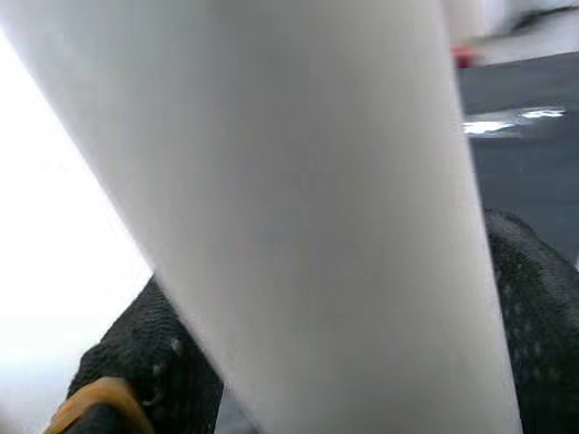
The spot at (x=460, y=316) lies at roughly 0.05 meters from the camera.
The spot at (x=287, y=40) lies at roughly 0.04 meters from the camera.
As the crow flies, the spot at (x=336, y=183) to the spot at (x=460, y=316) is 0.02 meters.
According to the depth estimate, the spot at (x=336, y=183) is 0.05 meters from the camera.
